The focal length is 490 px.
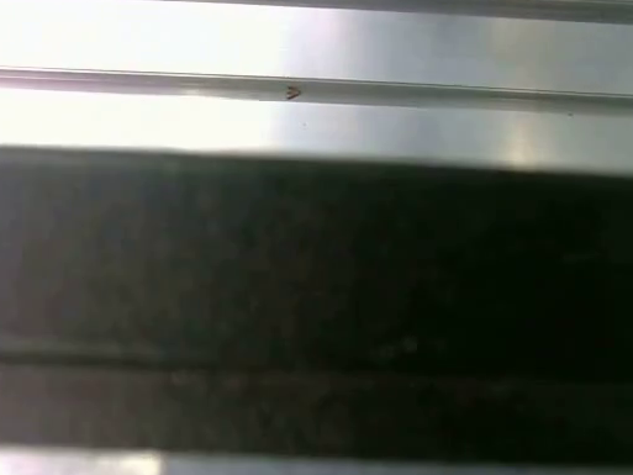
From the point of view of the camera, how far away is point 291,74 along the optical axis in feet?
0.655

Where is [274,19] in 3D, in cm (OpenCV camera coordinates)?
(-1.7, -8.8, 20.2)

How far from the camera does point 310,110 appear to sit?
20.1 centimetres

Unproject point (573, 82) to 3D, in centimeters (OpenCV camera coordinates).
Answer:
(10.4, -6.3, 19.7)

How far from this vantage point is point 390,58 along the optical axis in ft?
0.655

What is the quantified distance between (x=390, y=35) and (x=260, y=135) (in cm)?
6.6

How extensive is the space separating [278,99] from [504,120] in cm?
9.3

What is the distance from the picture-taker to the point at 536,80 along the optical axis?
0.197 meters

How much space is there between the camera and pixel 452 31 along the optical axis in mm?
200

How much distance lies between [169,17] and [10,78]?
0.068m

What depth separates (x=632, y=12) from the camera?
0.200 meters

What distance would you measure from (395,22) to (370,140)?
0.049 m

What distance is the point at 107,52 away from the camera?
20.2cm

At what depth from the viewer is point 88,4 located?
0.204 meters

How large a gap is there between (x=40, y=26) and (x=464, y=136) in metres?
0.176

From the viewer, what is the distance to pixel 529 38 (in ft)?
0.654

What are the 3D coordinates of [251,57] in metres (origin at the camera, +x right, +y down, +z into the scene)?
(-0.026, -0.072, 0.201)

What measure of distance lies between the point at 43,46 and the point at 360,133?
0.131 m
